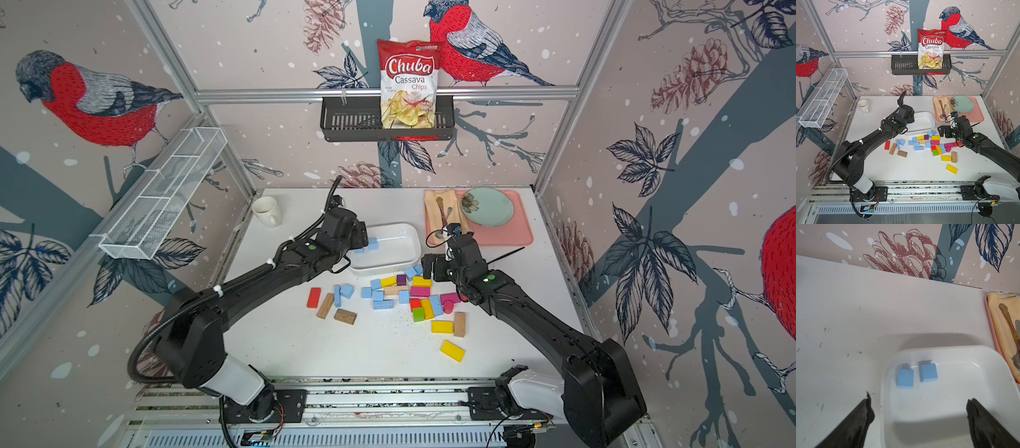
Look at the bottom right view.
distance, fingertips to the white dish at (952, 347) ... 7 inches
